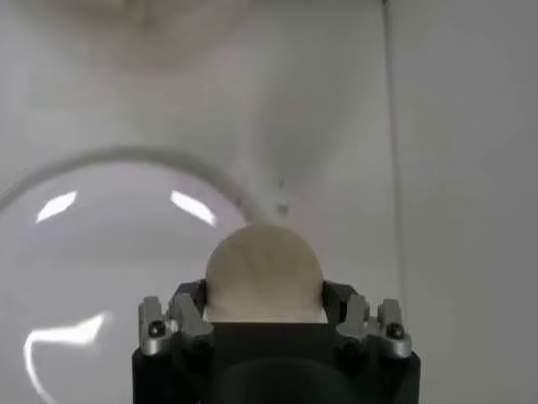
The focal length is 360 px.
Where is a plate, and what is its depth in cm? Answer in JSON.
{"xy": [56, 275], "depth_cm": 35.0}
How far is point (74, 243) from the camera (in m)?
0.355
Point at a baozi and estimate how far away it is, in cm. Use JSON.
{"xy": [262, 272], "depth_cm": 21.6}
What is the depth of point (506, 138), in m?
0.312
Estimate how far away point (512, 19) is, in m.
0.305
